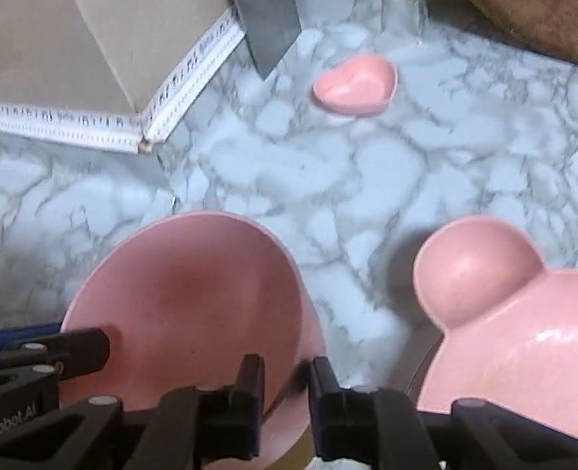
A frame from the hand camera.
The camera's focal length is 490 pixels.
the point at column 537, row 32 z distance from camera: 15.6 inches
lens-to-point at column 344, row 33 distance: 19.1 inches
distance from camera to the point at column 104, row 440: 3.0 inches
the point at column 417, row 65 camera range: 17.3 inches
